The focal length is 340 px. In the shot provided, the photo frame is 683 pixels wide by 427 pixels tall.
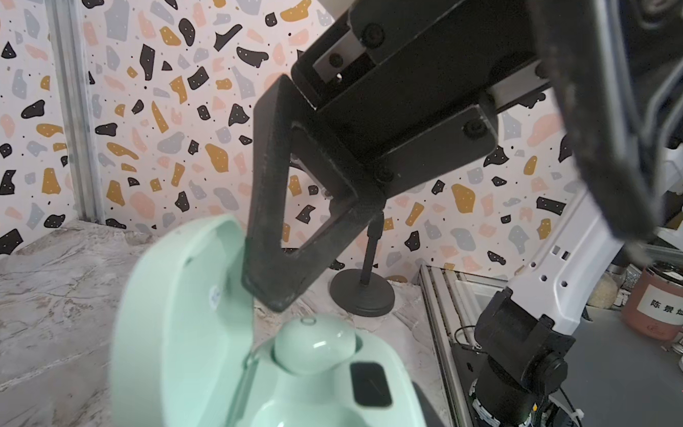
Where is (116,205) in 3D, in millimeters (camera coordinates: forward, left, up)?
(737, 503, 16)

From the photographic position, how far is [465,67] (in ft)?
0.39

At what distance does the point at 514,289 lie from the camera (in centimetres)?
39.0

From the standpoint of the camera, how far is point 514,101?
0.418 feet

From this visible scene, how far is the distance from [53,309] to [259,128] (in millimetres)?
527

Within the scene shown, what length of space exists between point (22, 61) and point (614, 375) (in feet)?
3.45

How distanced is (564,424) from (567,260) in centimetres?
22.6

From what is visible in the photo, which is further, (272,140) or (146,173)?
(146,173)

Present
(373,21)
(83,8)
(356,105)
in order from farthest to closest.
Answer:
(83,8)
(356,105)
(373,21)

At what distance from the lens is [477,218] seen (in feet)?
2.32

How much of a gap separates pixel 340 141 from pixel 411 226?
59.2 centimetres

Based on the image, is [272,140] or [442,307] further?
[442,307]

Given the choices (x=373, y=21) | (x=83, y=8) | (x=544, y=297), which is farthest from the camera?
(x=83, y=8)

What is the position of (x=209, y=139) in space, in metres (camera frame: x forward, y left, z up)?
(0.680, 0.269, 0.139)

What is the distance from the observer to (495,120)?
12.9 centimetres

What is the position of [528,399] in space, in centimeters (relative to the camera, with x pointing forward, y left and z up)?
(39.5, -20.9, -19.5)

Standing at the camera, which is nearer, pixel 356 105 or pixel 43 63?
pixel 356 105

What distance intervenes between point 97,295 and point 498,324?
1.822ft

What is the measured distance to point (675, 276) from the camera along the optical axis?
62.3cm

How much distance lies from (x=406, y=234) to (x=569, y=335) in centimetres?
38.4

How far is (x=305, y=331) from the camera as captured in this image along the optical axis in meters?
0.09

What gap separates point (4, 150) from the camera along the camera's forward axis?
0.54m

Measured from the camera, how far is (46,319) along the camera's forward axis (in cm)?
44.4
